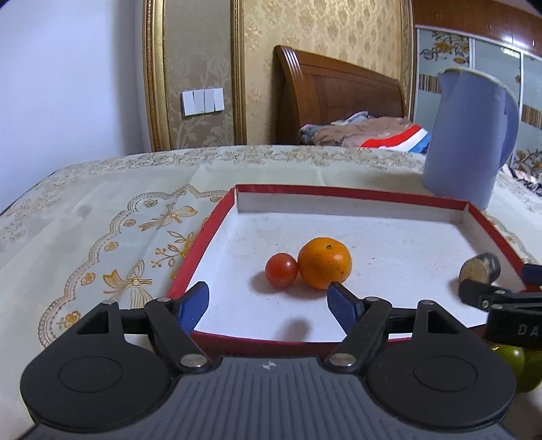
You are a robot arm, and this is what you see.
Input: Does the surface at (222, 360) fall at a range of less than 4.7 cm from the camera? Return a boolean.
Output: False
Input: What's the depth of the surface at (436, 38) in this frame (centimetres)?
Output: 212.4 cm.
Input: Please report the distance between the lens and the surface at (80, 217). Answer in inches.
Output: 11.9 in.
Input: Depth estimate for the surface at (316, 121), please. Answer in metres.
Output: 1.202 m.
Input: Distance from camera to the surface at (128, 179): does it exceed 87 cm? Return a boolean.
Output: False
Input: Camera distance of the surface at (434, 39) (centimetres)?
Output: 215.1 cm.
